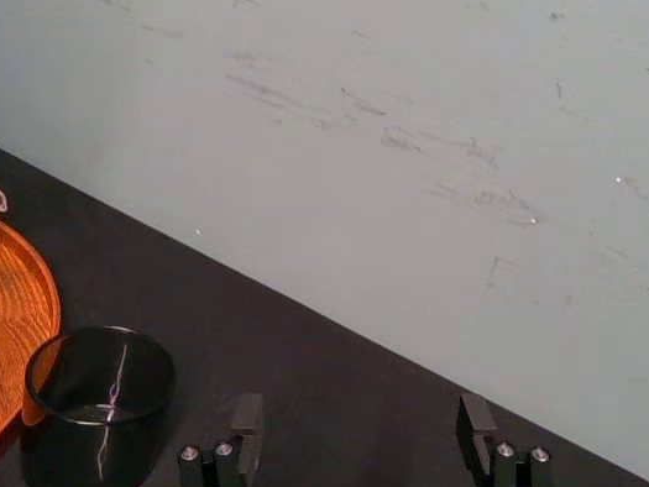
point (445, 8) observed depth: 34.7 centimeters
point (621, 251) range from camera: 35.4 centimeters
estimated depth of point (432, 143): 37.8 centimeters
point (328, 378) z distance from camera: 37.4 centimeters
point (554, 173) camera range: 35.5 centimeters
